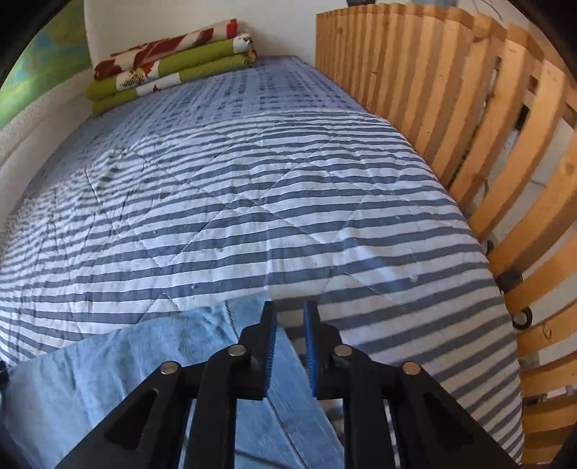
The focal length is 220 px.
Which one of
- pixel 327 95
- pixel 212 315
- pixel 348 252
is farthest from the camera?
pixel 327 95

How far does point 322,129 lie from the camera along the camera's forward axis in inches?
11.91

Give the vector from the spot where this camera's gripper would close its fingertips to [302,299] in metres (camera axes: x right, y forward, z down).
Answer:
(0.010, 0.032, 0.002)

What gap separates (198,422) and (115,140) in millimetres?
660

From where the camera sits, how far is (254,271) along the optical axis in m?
0.17

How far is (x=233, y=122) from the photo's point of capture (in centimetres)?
32.6

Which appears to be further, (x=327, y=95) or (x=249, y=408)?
(x=327, y=95)

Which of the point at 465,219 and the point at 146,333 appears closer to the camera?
the point at 146,333

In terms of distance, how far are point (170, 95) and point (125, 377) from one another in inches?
34.06

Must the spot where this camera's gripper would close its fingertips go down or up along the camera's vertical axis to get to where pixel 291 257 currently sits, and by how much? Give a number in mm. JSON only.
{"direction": "up", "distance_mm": 28}

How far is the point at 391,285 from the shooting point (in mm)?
163

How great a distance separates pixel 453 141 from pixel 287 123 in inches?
10.01

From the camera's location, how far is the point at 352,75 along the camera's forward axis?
0.44 meters

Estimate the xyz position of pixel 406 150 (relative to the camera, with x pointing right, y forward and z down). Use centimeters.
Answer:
(17.5, 27.3, -14.4)

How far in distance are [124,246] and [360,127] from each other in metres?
0.37

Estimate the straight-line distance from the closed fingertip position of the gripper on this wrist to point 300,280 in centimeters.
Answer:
4.2

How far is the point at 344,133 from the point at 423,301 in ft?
0.86

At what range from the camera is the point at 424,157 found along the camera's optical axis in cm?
28.9

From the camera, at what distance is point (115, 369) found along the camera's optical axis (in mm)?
110

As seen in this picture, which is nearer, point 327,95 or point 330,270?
point 330,270

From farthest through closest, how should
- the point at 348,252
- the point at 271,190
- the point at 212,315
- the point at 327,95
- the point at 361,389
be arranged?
1. the point at 327,95
2. the point at 271,190
3. the point at 348,252
4. the point at 212,315
5. the point at 361,389

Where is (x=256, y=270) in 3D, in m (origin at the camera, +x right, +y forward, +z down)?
(-0.025, 0.175, 0.018)

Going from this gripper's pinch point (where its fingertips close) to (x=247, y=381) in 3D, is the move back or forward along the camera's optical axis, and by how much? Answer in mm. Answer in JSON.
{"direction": "back", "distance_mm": 66}

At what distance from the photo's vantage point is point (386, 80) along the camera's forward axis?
31.4cm

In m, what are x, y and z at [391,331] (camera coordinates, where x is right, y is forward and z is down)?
(0.076, 0.143, 0.062)

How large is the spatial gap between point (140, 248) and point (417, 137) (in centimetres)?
42.3

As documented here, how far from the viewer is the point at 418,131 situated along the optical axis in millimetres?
285
